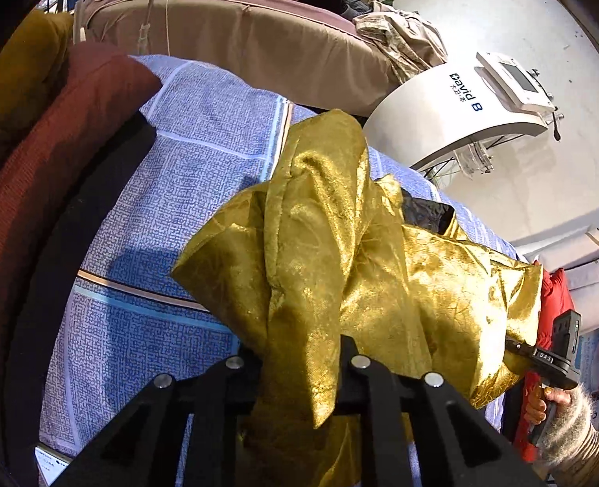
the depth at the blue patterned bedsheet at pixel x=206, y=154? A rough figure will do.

8 in

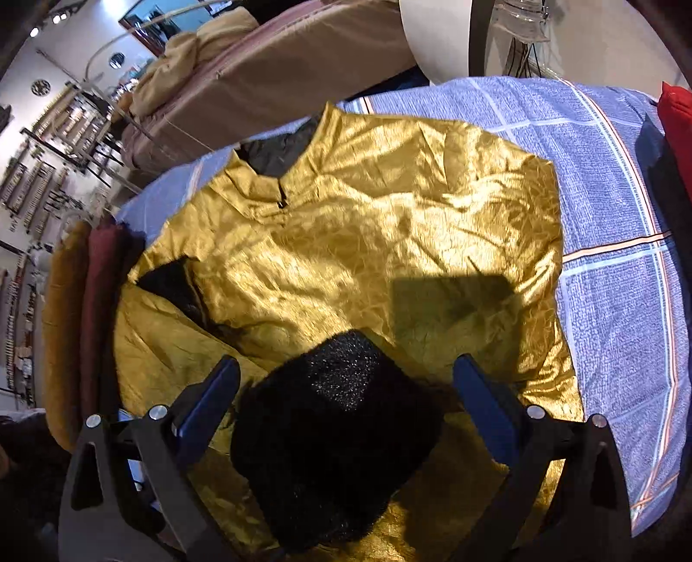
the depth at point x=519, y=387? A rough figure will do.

6 in

